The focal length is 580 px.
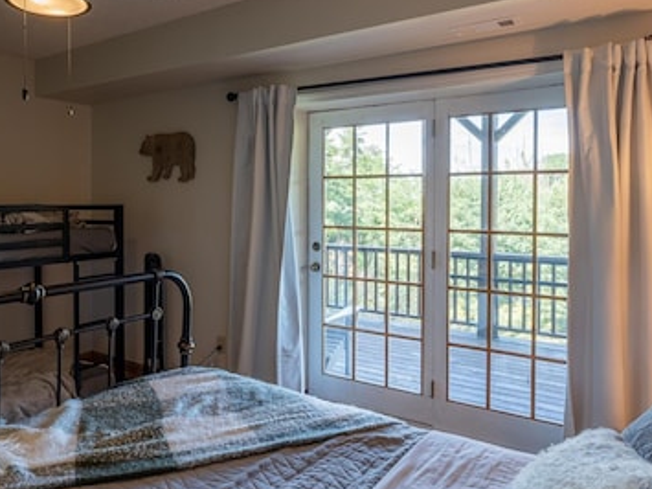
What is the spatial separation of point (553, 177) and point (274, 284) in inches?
59.2

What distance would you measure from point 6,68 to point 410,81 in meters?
2.64

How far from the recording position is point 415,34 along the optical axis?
2.69 meters

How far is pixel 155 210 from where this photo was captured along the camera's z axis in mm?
3877

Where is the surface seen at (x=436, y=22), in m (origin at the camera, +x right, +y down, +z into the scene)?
(0.45, -0.93, 2.54)

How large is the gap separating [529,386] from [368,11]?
194 cm

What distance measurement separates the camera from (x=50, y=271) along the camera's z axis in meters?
3.94

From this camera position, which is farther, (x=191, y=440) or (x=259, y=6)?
(x=259, y=6)

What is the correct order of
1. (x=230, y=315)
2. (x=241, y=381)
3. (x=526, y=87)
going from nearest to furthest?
(x=241, y=381) → (x=526, y=87) → (x=230, y=315)

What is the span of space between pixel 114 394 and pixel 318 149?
2.16 meters

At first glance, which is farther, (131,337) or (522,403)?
(131,337)

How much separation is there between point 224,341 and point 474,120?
1943 mm

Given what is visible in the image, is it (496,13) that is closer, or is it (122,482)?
(122,482)

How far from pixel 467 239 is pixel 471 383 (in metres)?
0.74

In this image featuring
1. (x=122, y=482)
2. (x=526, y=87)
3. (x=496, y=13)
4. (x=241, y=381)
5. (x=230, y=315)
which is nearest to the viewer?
(x=122, y=482)

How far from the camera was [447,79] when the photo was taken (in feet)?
9.49

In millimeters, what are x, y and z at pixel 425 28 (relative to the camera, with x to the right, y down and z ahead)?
(413, -930, 2609)

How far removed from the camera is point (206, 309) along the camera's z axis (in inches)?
147

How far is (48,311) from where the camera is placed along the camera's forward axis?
3.89 metres

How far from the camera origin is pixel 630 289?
2.55 m

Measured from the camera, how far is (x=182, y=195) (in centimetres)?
376

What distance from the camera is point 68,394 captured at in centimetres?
253

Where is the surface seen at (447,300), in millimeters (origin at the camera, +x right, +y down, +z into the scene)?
(617, 295, 3187)
